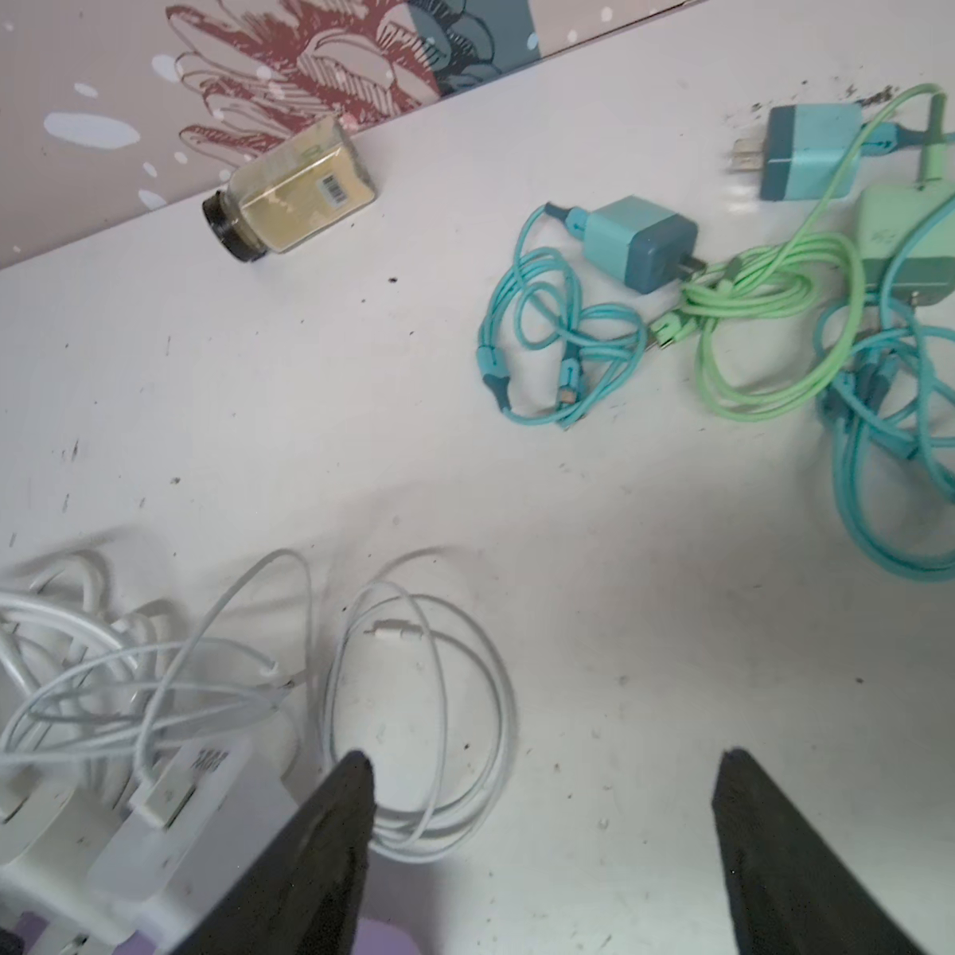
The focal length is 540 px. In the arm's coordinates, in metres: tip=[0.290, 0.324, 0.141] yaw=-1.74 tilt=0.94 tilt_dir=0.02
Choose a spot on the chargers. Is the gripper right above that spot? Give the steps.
Chargers: at (182, 825)
Spot straight below the gripper: (628, 758)
Offset right in the picture ≈ -0.132 m
Offset up in the picture ≈ -0.015 m
Picture right, in the arm's axes = (cos(yaw), sin(yaw)) = (cos(-1.74), sin(-1.74)) = (-0.168, -0.986)
Picture up, in the arm's axes = (-sin(yaw), cos(yaw)) = (0.986, -0.168)
Move = offset right × picture right + offset up × picture up = -0.132 × (-0.168, -0.986) + (-0.015) × (0.986, -0.168) = (0.007, 0.133) m
New position = tip + move = (0.290, 0.324) + (0.007, 0.133) = (0.297, 0.457) m
Distance to move = √(0.007² + 0.133²) = 0.133 m
Lined up (within 0.02 m)? 0.133 ≥ 0.02, so no
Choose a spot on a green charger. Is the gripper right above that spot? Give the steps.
Green charger: at (910, 239)
Spot straight below the gripper: (628, 758)
Offset right in the picture ≈ 0.135 m
Offset up in the picture ≈ 0.181 m
Picture right, in the arm's axes = (cos(yaw), sin(yaw)) = (cos(-1.74), sin(-1.74)) = (-0.168, -0.986)
Picture up, in the arm's axes = (-sin(yaw), cos(yaw)) = (0.986, -0.168)
Move = offset right × picture right + offset up × picture up = 0.135 × (-0.168, -0.986) + 0.181 × (0.986, -0.168) = (0.156, -0.164) m
New position = tip + move = (0.290, 0.324) + (0.156, -0.164) = (0.446, 0.160) m
Distance to move = √(0.156² + (-0.164)²) = 0.226 m
Lined up (within 0.02 m)? 0.226 ≥ 0.02, so no
